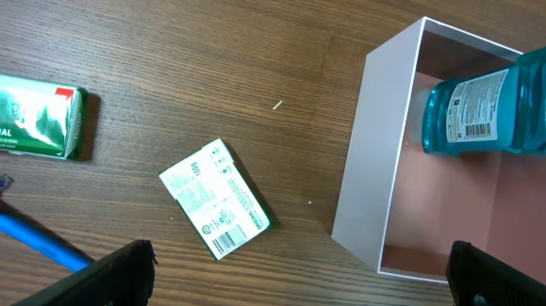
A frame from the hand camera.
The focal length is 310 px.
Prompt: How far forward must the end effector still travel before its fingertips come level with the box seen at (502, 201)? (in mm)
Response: about 207 millimetres

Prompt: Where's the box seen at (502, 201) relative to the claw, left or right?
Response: right

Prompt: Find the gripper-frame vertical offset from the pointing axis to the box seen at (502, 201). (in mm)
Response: 132 millimetres down

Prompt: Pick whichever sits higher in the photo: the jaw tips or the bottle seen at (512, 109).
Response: the bottle seen at (512, 109)

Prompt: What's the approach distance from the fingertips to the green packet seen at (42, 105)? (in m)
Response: about 0.140 metres

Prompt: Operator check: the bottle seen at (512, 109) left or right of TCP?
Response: right

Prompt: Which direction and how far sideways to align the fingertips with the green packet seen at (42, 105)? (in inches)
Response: 7.4 inches to the left

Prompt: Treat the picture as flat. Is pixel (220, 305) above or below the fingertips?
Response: below

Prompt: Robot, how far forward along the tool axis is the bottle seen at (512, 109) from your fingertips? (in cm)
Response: about 14.3 centimetres

